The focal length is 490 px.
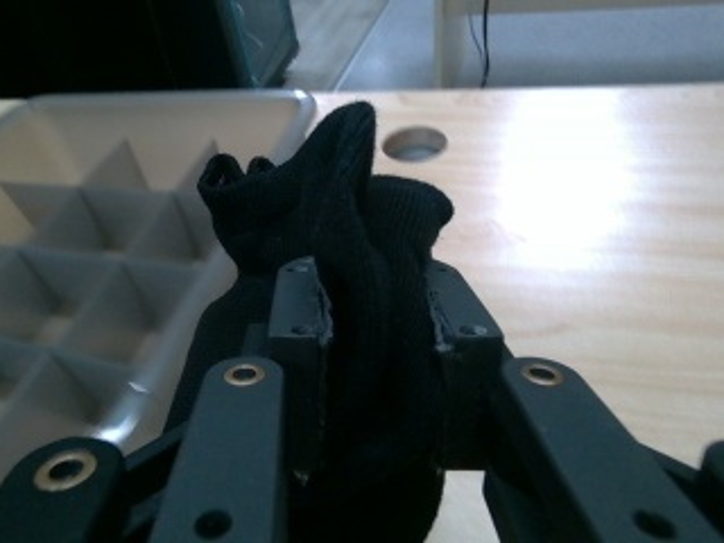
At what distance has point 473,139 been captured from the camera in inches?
14.68

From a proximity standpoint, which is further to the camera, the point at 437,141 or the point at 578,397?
the point at 437,141

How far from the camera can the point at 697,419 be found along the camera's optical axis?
0.212 meters

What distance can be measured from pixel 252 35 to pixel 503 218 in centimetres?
159.0

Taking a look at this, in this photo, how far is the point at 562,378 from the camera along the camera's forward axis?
0.233 ft

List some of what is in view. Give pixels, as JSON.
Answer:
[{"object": "sock", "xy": [356, 227]}]

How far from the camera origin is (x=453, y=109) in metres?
0.405

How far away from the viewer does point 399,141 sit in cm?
38.6

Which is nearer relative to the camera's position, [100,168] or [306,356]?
[306,356]

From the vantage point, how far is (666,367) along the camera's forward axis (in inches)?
9.06

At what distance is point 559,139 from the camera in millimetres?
360

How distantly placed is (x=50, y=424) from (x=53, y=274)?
101 millimetres

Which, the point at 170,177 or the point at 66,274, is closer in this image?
the point at 66,274

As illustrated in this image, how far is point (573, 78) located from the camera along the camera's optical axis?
5.392 ft

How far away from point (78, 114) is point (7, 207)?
0.082 meters

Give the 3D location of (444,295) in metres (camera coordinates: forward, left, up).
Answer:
(0.088, -0.014, -0.004)

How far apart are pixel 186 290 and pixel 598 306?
0.701ft

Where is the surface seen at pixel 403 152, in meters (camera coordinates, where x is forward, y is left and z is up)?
(0.375, -0.031, 0.090)
